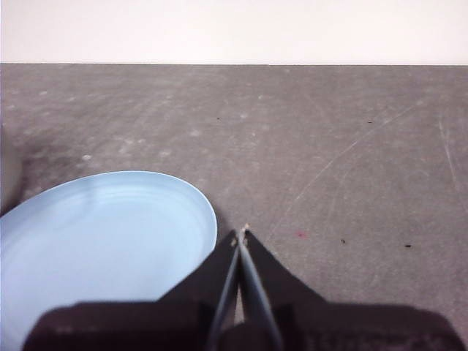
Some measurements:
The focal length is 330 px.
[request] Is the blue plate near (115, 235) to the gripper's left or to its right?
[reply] left
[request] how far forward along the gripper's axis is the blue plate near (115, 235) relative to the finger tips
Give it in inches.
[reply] 5.8
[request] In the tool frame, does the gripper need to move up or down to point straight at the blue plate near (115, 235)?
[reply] down
